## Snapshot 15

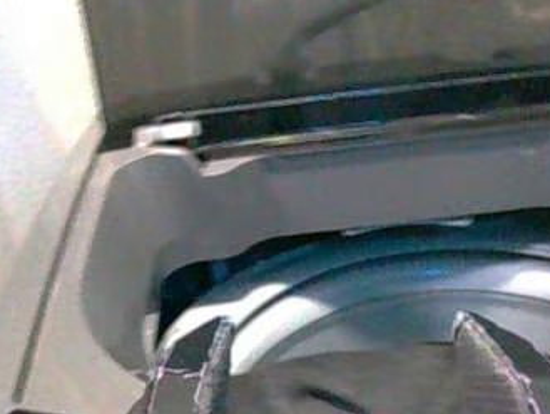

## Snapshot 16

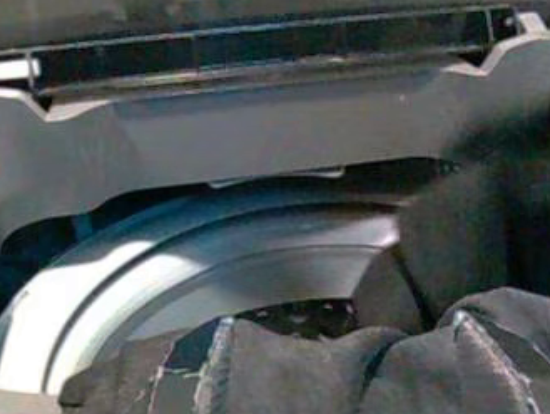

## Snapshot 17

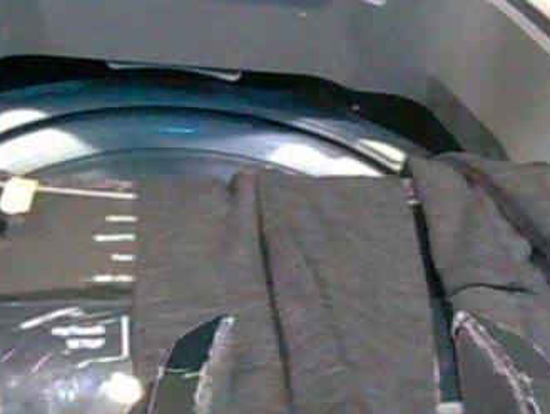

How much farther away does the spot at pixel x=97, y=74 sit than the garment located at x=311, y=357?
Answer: Approximately 337mm.
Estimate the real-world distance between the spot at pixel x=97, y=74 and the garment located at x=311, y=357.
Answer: approx 390mm
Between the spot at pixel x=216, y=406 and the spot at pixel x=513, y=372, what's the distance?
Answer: That's roughly 39mm.
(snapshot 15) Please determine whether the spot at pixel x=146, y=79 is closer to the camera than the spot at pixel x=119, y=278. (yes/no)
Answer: No
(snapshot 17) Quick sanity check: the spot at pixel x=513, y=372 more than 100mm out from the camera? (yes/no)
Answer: No
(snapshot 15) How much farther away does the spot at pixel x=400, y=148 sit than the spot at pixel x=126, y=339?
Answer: The gap is 147mm.
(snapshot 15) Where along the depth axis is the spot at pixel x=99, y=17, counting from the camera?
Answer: I'd estimate 443mm.
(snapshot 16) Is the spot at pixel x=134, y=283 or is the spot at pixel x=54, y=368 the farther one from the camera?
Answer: The more distant is the spot at pixel x=134, y=283.
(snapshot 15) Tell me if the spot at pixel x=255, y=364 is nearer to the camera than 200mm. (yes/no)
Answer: No
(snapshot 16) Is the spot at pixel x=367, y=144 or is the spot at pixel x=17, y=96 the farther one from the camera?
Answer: The more distant is the spot at pixel x=367, y=144.
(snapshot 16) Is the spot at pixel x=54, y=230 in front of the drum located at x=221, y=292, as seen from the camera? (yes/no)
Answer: Yes
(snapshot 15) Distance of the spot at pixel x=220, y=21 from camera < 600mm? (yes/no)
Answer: Yes
